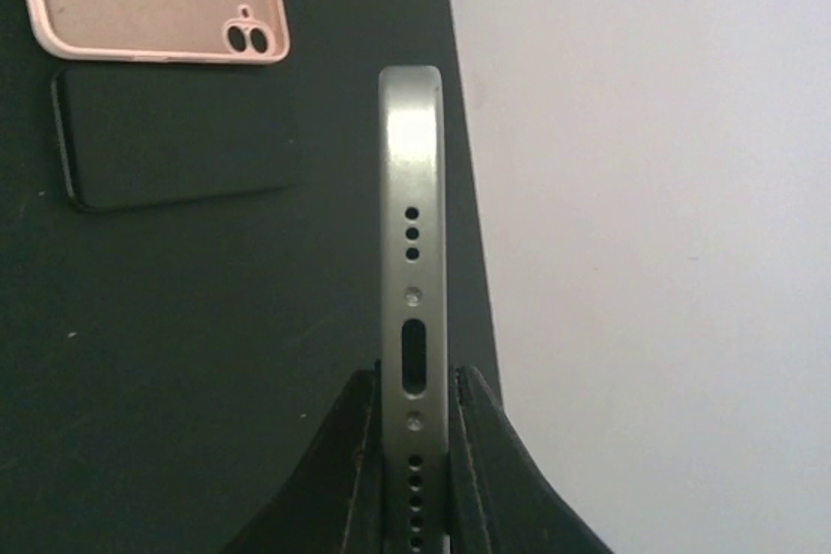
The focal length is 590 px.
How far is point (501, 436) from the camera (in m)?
0.069
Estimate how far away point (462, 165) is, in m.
0.552
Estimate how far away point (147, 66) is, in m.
0.305
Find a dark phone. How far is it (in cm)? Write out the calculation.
Pixel: (150, 134)
Opposite edges: (169, 65), (185, 200)
Span in pixels = √((185 − 169)² + (200 − 65)²) = 136 px
Actual span ≈ 7.4 cm
Distance = focal length × actual span ÷ span in pixels = 590 × 7.4 ÷ 136 = 32.1 cm
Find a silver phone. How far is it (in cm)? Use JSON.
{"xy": [410, 89], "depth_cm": 8.3}
